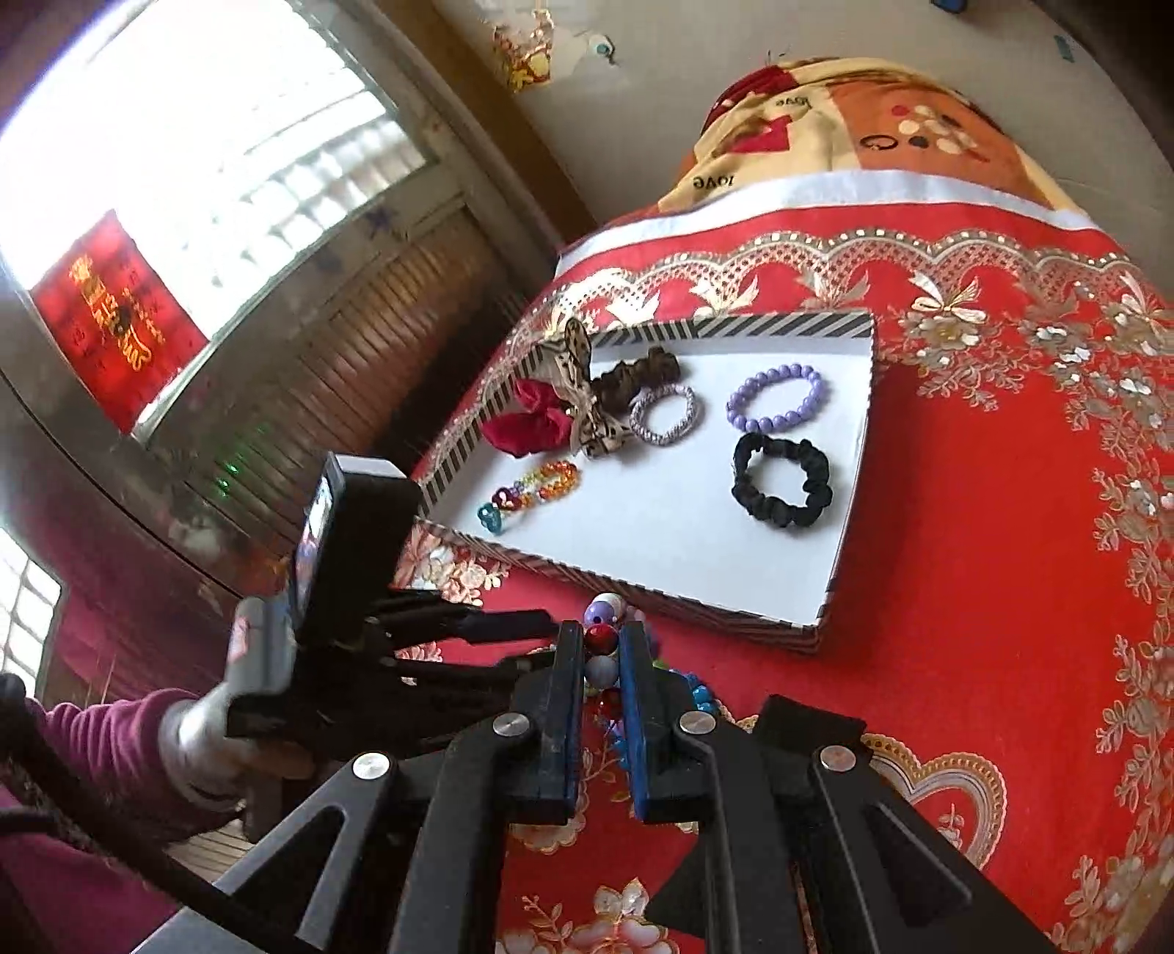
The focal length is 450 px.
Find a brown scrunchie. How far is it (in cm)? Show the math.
Pixel: (617, 385)
Edges: (599, 403), (674, 355)
Span in the image = sqrt((674 - 599)**2 + (403 - 355)**2) = 89 px
True span ~ 7.3 cm
Distance = focal length * true span / span in the image = 450 * 7.3 / 89 = 36.9 cm
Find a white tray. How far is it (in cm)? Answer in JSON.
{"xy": [654, 528], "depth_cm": 27.8}
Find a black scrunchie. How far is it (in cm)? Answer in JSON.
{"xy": [764, 508], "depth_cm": 23.2}
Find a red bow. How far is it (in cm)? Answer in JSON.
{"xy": [536, 428], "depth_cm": 37.5}
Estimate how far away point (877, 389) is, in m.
0.251
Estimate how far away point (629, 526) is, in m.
0.289
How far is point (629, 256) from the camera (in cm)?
47.5
